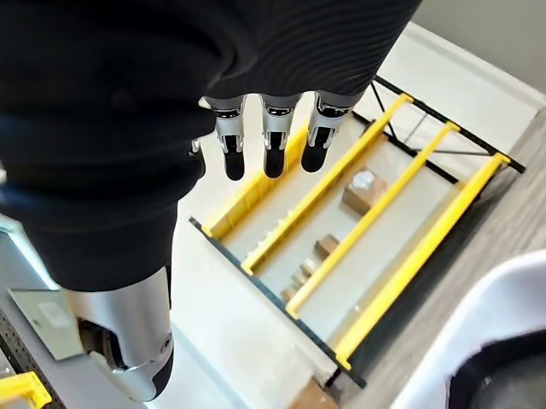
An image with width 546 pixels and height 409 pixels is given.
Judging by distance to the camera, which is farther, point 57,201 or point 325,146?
point 325,146

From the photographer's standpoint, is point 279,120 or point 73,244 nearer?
point 73,244

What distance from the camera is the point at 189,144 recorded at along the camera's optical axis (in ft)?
0.20

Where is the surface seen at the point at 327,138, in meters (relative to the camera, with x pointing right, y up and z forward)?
(0.039, 0.046, 0.156)

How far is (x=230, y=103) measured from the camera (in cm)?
12.3

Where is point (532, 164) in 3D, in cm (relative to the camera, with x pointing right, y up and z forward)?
(118.4, 22.9, 115.6)

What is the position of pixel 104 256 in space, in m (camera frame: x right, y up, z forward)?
(-0.035, -0.009, 0.061)

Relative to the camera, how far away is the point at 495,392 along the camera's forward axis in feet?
0.66

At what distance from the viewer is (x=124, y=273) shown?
0.215 feet

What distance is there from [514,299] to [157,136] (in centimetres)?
29.0

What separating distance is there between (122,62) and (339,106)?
98 millimetres

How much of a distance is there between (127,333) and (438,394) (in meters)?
0.25

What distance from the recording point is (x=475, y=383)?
0.21m

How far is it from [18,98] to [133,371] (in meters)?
0.08

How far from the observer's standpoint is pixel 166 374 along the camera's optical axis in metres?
0.09

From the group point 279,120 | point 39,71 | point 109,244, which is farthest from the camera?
point 279,120

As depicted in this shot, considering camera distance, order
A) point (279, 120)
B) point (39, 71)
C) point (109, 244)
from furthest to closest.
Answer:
point (279, 120)
point (109, 244)
point (39, 71)

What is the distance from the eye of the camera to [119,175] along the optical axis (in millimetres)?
53

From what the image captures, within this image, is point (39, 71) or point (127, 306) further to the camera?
point (127, 306)

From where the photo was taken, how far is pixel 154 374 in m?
0.09

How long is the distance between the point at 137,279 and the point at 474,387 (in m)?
0.27

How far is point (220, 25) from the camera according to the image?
0.157 feet

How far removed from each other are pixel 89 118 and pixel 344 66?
69 mm
